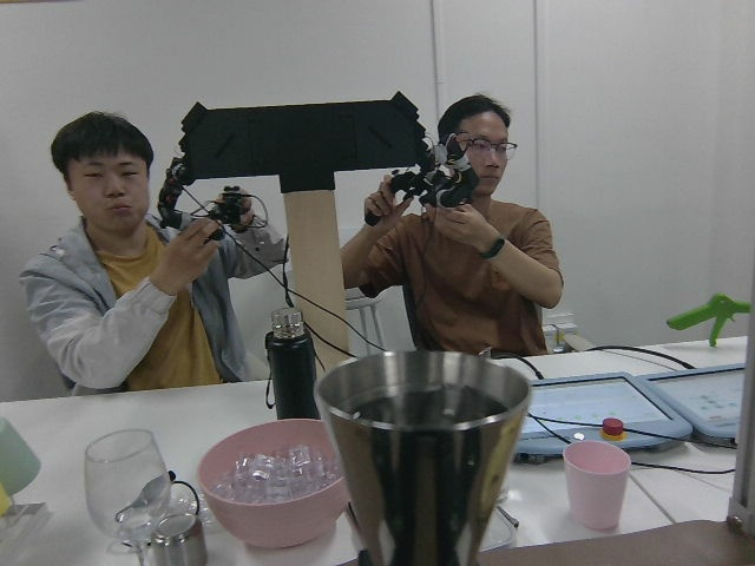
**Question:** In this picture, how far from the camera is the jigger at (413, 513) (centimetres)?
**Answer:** 14.9 centimetres.

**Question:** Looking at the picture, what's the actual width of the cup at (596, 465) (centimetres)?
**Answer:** 6.5 centimetres.

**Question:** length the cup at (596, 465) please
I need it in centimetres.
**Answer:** 10.0 centimetres.

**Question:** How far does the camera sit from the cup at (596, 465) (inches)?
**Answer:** 26.3 inches.

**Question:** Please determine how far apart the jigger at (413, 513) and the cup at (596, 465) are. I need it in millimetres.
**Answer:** 600 millimetres.

